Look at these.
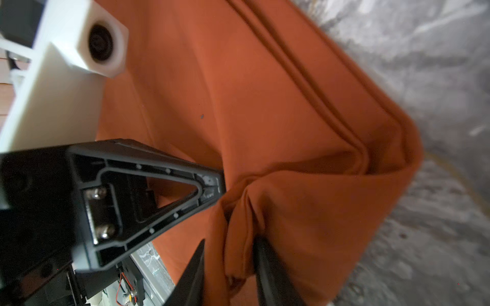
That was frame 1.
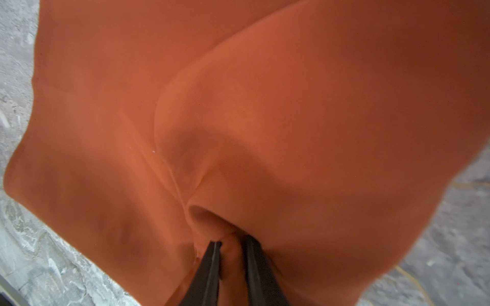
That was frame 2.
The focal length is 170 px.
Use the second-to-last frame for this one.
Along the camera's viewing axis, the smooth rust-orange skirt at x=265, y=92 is 75 mm out.
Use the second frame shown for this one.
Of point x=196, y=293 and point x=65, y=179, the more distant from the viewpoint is point x=65, y=179.
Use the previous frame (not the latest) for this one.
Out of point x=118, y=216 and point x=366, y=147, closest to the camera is point x=366, y=147.
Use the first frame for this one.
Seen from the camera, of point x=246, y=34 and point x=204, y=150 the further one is point x=204, y=150.
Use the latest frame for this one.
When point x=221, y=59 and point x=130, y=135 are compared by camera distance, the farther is point x=130, y=135.
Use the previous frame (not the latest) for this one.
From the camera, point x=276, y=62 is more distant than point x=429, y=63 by 21 mm.
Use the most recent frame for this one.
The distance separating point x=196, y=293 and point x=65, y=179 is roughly 157 mm.
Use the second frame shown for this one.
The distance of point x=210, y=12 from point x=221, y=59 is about 22 mm.
